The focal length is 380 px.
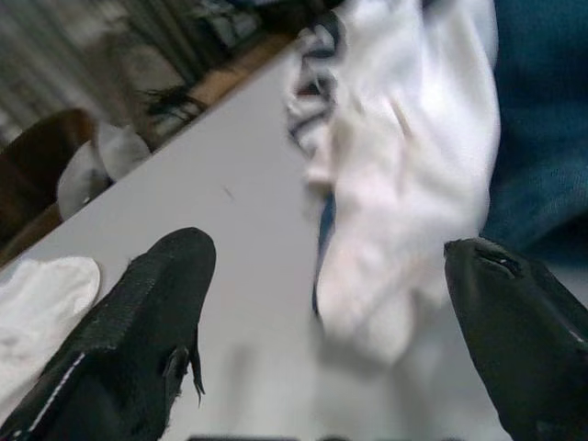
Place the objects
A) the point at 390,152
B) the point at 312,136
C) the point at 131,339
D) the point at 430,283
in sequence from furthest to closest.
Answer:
the point at 312,136 > the point at 390,152 > the point at 430,283 > the point at 131,339

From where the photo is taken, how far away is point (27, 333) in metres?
0.366

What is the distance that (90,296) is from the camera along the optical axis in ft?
1.192

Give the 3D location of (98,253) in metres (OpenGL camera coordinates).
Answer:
(-0.236, -0.037, -0.445)

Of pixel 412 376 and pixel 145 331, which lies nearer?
pixel 145 331

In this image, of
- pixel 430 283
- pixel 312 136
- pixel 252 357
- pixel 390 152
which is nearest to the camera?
pixel 430 283

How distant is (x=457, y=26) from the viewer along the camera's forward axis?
0.185 m

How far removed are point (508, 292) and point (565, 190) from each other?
9.5 centimetres

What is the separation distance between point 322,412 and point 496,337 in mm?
127

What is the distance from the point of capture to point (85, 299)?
1.195 feet

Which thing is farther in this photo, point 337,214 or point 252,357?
point 252,357

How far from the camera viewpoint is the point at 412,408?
162mm

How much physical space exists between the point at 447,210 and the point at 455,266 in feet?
0.164

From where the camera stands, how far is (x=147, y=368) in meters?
0.066

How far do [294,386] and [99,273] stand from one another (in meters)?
0.300

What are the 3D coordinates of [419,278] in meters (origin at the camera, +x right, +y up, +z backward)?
(0.046, -0.021, -0.137)

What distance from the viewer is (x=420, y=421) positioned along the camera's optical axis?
0.515 ft

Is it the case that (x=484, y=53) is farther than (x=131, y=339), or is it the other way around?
(x=484, y=53)

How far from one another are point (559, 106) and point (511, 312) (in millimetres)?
133

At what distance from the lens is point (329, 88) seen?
15.12 inches

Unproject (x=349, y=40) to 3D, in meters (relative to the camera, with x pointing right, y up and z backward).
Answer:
(0.037, 0.125, -0.254)

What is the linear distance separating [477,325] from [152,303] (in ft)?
0.231

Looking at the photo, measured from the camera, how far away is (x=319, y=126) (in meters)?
0.362
